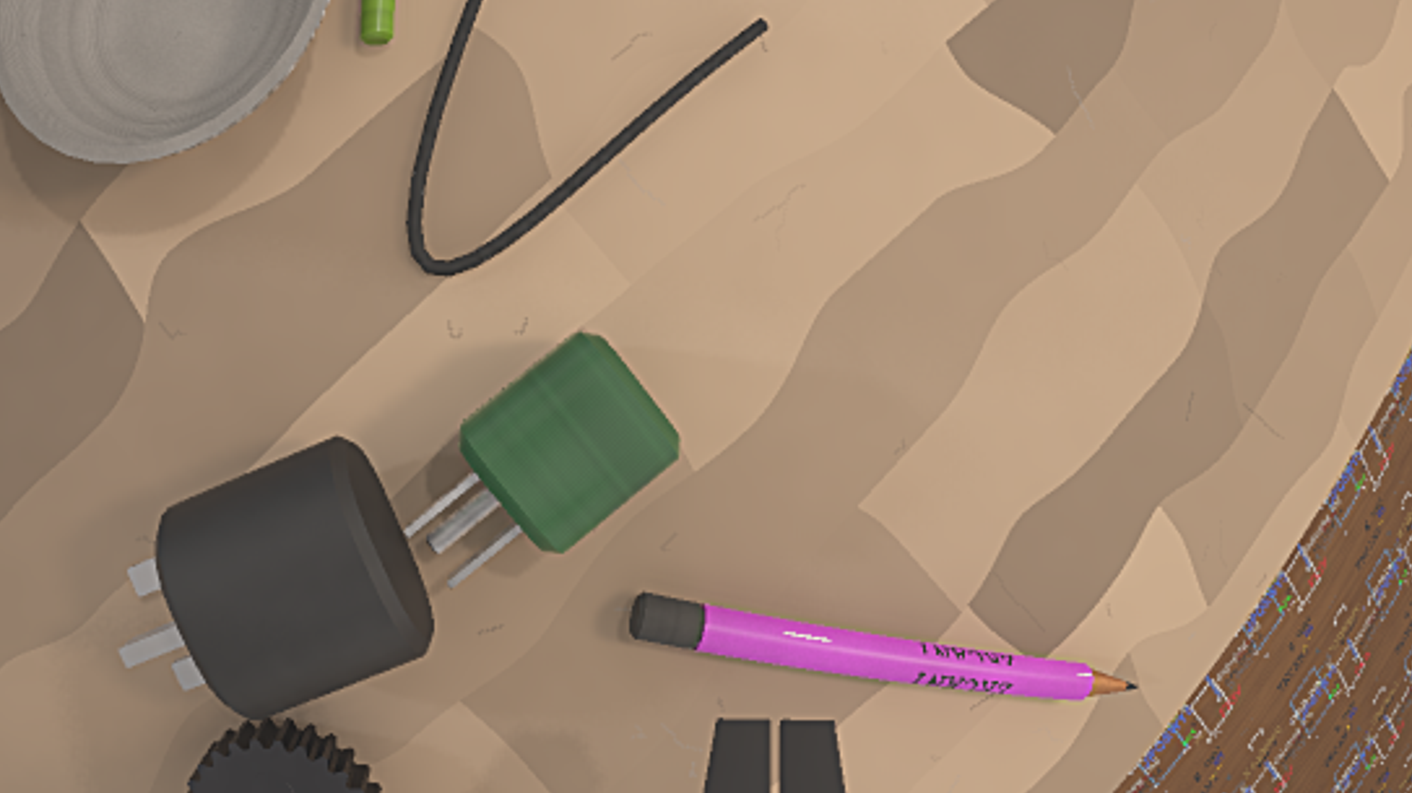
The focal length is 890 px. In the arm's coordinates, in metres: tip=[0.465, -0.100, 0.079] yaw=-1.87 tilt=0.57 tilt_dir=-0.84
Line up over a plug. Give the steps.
Plug: pixel (555, 451)
Where the gripper would land: (672, 621)
Gap right in the picture ≈ -0.026 m
Gap up in the picture ≈ 0.040 m
Picture right, in the arm's axes = (cos(yaw), sin(yaw)) = (cos(-1.87), sin(-1.87)) = (-0.295, -0.956)
Picture up, in the arm's axes = (-sin(yaw), cos(yaw)) = (0.956, -0.295)
Move = gap right · picture right + gap up · picture up = -0.026 · (-0.295, -0.956) + 0.040 · (0.956, -0.295) = (0.046, 0.013) m
Goal = tip + move = (0.465, -0.100) + (0.046, 0.013) = (0.511, -0.087) m
Length of the move = √(0.046² + 0.013²) = 0.048 m
Already lined up (within 0.02 m)? 0.048 ≥ 0.02, so no
